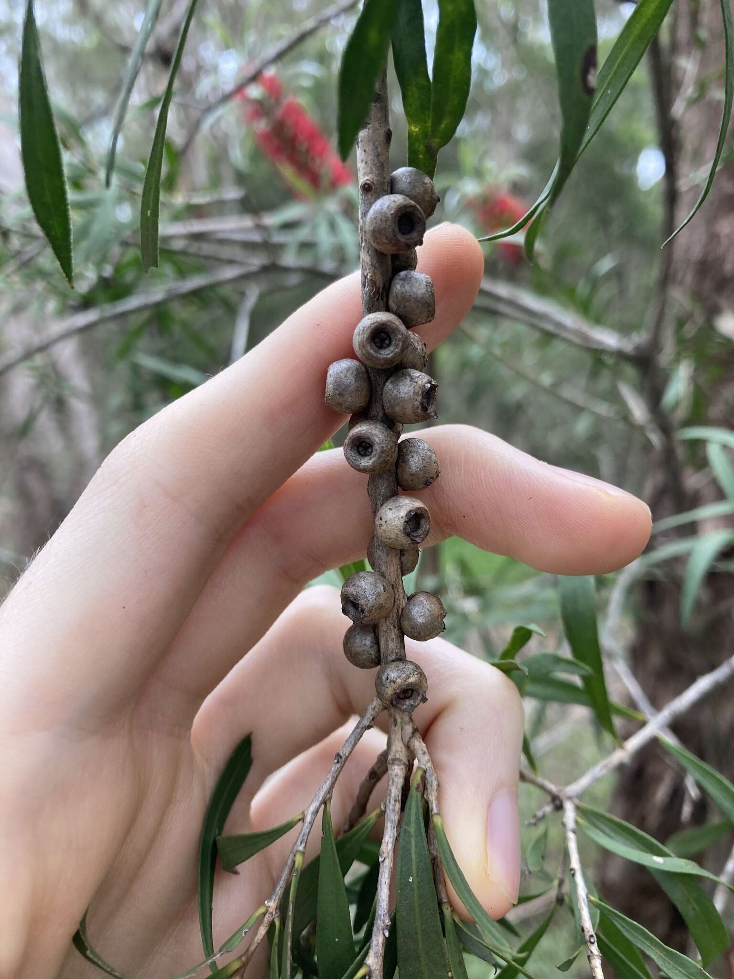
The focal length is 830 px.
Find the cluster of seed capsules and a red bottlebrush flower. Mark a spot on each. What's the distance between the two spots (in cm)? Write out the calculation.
Cluster of seed capsules: at (381, 437), depth ~ 10.8 cm
Red bottlebrush flower: at (292, 137), depth ~ 35.2 cm
Gap in the image plane ~ 14.7 cm
Depth gap = 35.2 - 10.8 = 24.4 cm
Total distance = sqrt(gap in the image plane**2 + depth gap**2) = sqrt(14.7**2 + 24.4**2) = 28.5 cm
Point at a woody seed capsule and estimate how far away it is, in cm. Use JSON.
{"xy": [394, 224], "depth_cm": 10.0}
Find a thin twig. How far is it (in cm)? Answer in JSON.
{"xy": [366, 791], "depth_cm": 12.7}
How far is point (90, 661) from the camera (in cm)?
12.2
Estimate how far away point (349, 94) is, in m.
0.07
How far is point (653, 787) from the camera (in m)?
0.27
